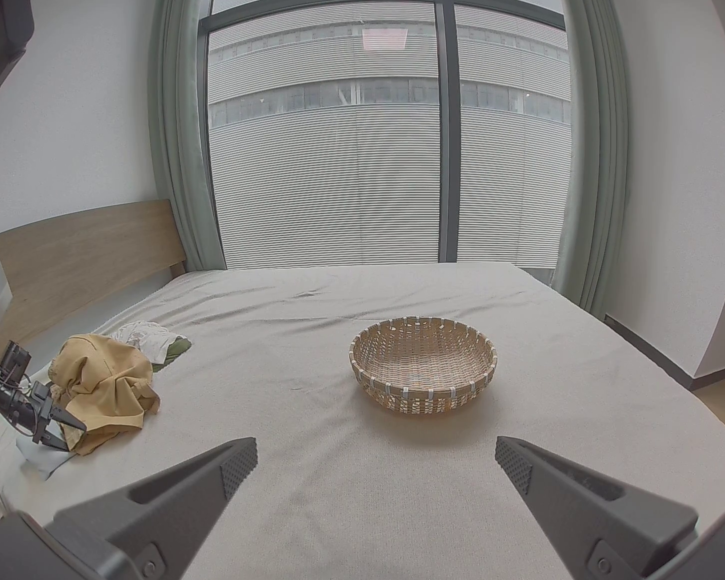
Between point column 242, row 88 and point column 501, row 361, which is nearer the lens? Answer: point column 501, row 361
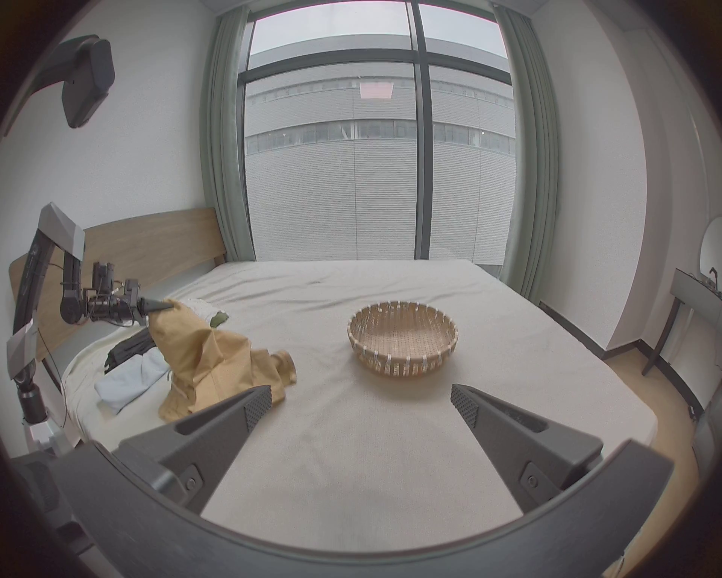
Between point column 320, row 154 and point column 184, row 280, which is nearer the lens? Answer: point column 184, row 280
